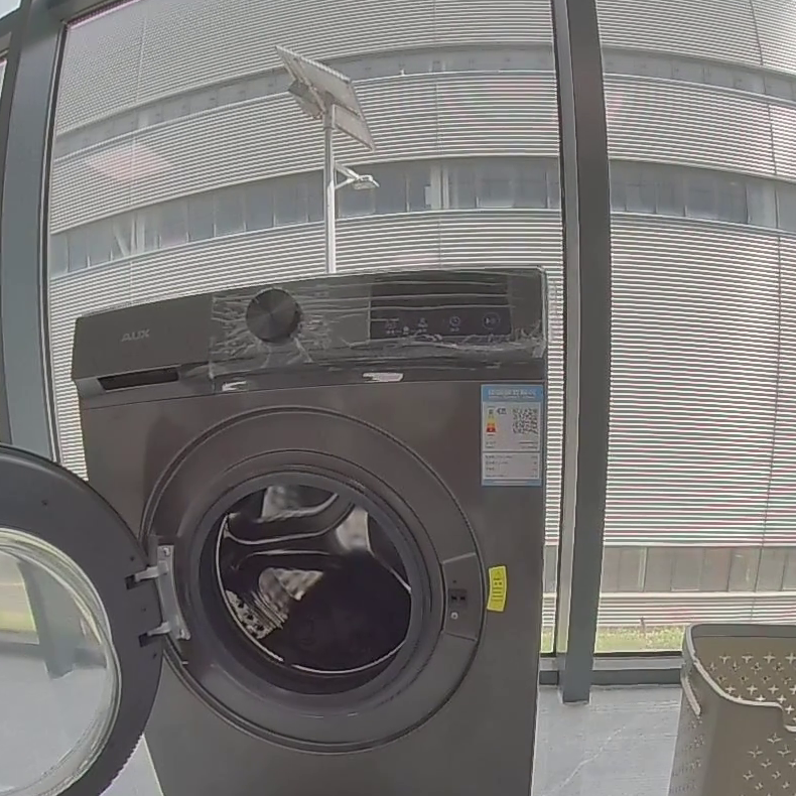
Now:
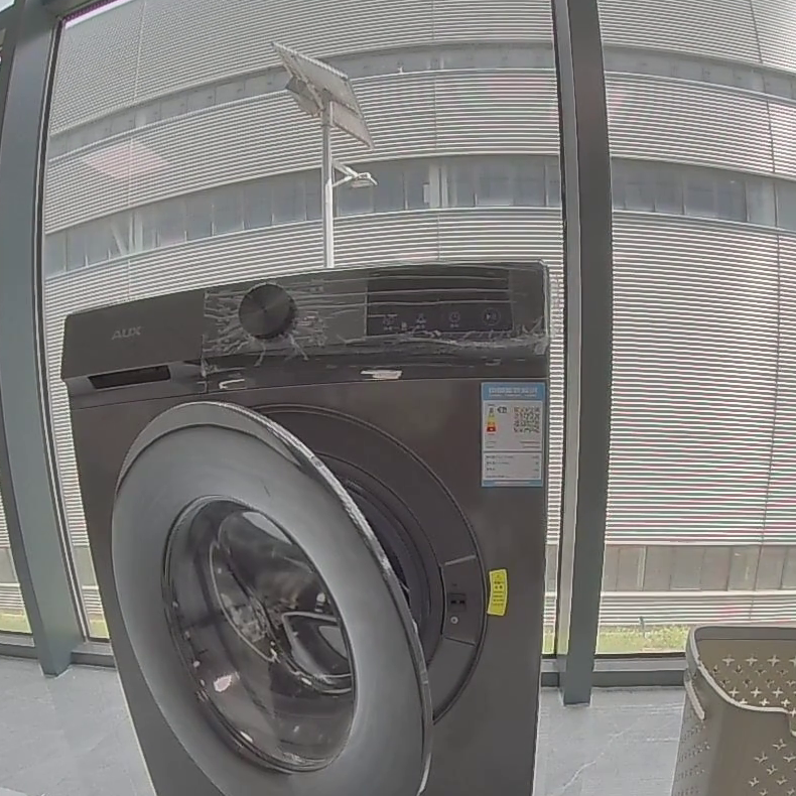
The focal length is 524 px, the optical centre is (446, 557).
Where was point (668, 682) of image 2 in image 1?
[666, 680]
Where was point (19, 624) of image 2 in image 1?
[23, 622]
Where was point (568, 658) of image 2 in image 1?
[567, 656]
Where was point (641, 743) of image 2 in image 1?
[639, 740]
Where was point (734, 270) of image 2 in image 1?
[732, 269]
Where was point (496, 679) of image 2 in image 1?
[495, 675]
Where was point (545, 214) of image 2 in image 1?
[545, 216]
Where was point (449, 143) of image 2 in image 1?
[450, 145]
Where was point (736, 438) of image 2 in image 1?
[735, 437]
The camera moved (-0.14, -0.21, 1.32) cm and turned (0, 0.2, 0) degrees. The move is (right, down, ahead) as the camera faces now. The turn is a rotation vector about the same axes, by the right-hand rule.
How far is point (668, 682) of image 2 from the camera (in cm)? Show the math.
Match in image 1: (666, 680)
Lens distortion: too large to triangulate
Depth by eye ≈ 126.4 cm
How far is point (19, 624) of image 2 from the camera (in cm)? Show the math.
Match in image 1: (23, 622)
Lens distortion: too large to triangulate
Depth by eye ≈ 148.3 cm
